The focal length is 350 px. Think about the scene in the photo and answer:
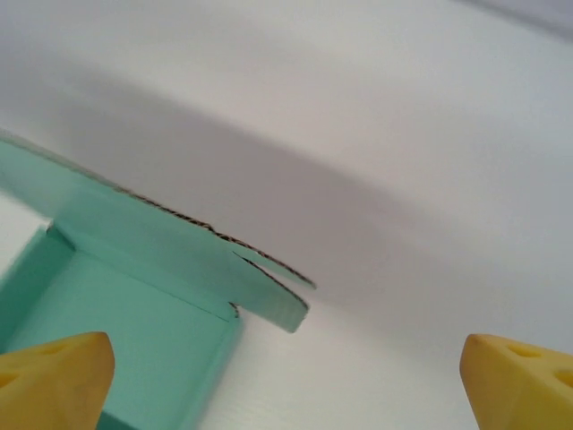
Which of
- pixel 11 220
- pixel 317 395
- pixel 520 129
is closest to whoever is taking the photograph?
pixel 317 395

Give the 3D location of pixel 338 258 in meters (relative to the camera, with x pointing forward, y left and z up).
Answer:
(0.271, -0.039, -0.034)

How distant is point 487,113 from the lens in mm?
330

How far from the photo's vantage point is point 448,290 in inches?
10.40

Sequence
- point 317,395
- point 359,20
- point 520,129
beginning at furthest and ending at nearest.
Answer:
1. point 359,20
2. point 520,129
3. point 317,395

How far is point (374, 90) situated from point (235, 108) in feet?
0.440

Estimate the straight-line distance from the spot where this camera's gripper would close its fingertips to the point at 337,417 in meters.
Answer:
0.170

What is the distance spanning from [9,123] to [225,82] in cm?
19.4

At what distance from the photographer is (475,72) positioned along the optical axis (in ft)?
1.147

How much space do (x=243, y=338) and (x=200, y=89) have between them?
227 millimetres

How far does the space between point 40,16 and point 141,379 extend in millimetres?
373

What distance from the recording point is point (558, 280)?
0.884 feet

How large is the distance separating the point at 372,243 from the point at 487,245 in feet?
0.306

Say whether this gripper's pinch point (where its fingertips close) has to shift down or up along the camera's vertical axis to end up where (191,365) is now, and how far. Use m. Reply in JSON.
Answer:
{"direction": "down", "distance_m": 0.066}

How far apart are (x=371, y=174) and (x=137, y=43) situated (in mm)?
266

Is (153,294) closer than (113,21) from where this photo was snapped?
Yes

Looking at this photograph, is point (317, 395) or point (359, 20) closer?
point (317, 395)

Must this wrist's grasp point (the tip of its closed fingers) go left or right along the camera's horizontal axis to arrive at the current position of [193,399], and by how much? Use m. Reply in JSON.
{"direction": "left", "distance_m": 0.062}

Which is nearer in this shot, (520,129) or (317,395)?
(317,395)

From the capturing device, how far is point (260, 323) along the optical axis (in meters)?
0.250

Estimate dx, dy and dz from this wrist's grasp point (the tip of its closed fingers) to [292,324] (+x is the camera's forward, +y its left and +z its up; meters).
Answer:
(0.149, -0.002, -0.041)

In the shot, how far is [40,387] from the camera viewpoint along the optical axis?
2.63 inches

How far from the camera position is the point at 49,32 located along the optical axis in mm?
350

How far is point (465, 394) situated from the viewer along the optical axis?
23.7 centimetres

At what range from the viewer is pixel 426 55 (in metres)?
0.356

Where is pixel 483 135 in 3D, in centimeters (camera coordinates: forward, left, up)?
(32.0, -18.0, 7.2)

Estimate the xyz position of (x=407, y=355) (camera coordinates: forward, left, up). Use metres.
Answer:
(0.245, -0.084, -0.099)
